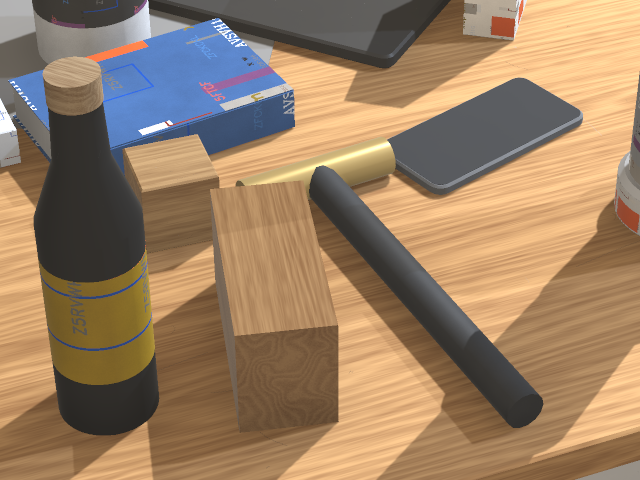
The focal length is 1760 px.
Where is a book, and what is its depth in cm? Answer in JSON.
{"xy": [175, 92], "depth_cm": 126.0}
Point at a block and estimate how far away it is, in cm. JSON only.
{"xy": [274, 307], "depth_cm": 100.4}
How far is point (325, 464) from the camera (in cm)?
100.9
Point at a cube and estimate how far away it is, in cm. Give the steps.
Location: (172, 190)
Endpoints: (164, 141), (186, 244)
Size in the image = sqrt((186 - 164)**2 + (244 - 141)**2) = 105 px
Actual size ~ 7.1 cm
Distance from the camera = focal length * actual size / size in the image = 1760 * 7.1 / 105 = 119.0 cm
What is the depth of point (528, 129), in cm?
126.2
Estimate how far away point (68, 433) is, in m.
1.03
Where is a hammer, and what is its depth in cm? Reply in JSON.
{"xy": [406, 271], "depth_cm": 110.9}
